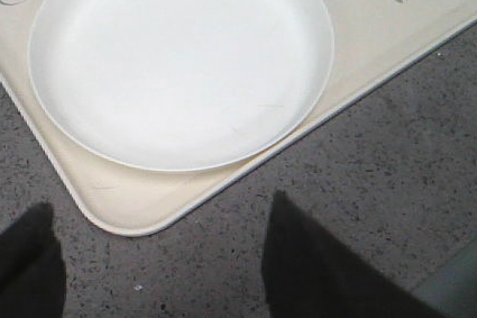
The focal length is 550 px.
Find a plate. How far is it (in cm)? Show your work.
Position in the image: (181, 51)
Edge pixels: (29, 51), (332, 51)
Size in pixels = 332 - 29 = 303 px
True size ≈ 18.2 cm
Distance = focal length · true size / size in pixels = 550 · 18.2 / 303 = 33.0 cm
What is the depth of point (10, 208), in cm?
30.5
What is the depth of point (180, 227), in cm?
29.3
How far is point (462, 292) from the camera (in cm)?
26.7
